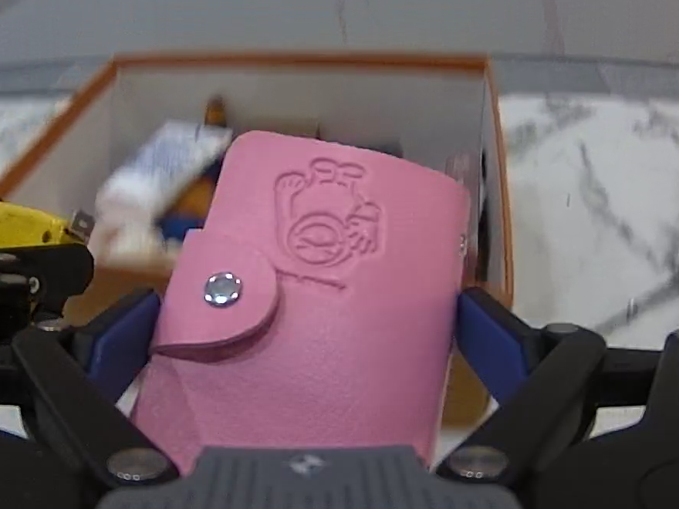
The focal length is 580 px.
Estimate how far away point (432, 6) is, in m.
1.468
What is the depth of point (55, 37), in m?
1.727
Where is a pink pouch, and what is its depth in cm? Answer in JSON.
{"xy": [329, 348], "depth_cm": 11.3}
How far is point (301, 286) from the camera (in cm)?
11.9
